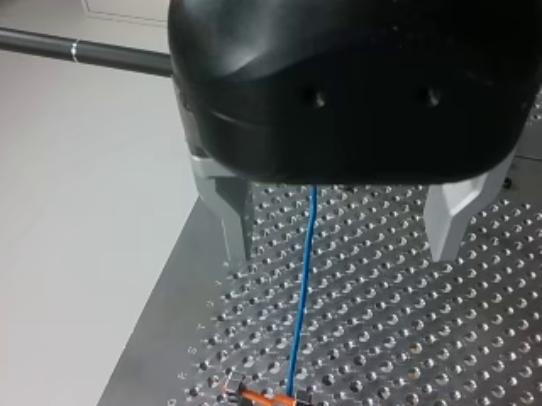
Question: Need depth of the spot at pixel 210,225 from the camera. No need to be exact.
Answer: ~46 cm

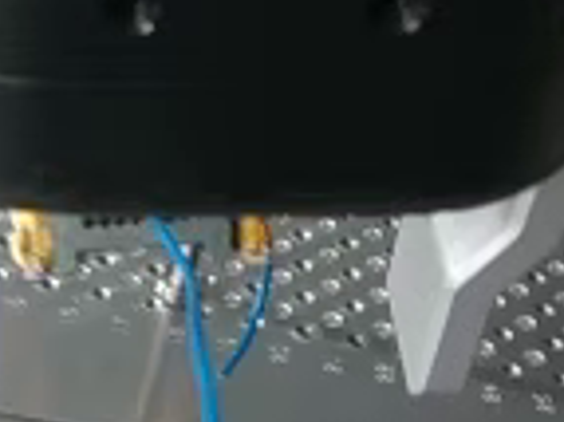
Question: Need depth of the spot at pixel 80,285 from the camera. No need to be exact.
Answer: ~45 cm

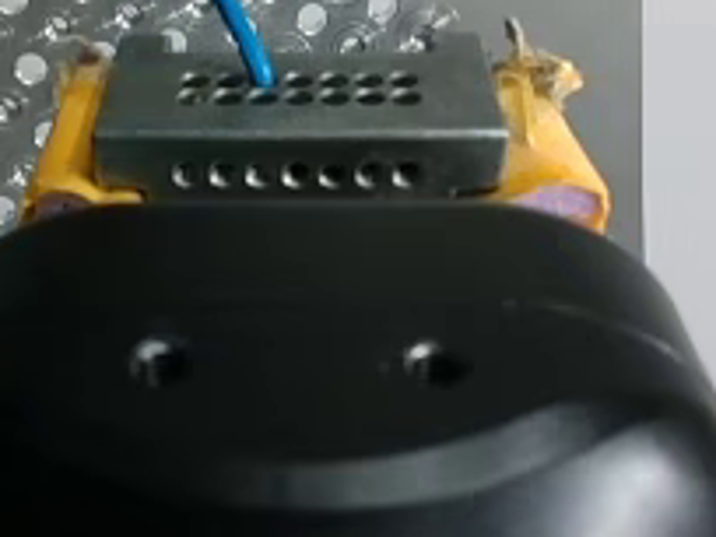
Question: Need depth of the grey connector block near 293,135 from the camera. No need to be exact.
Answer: ~12 cm

